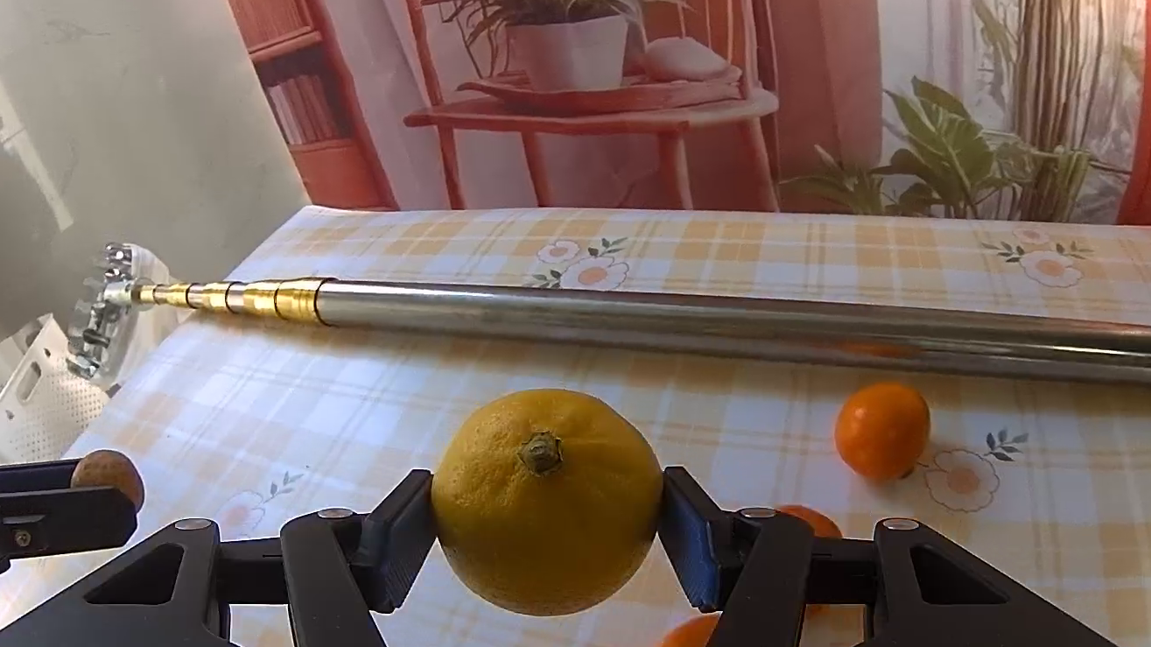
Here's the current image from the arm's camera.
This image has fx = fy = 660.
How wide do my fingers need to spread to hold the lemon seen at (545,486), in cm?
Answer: 4.5 cm
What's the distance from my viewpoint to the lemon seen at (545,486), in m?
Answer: 0.118 m
